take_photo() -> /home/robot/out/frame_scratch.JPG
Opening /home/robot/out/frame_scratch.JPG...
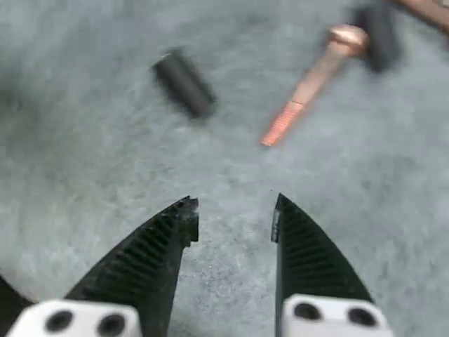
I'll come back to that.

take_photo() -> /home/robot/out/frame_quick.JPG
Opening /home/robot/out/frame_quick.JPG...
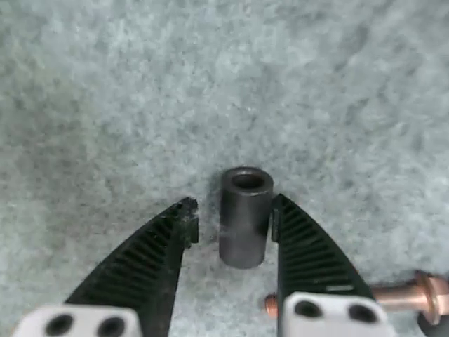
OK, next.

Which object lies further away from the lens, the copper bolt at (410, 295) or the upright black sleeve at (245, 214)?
The copper bolt lies farther out.
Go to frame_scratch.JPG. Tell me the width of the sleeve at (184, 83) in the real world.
I'd estimate 2.1 cm.
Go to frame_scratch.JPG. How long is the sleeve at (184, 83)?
I make the sleeve at (184, 83) about 3.9 cm.
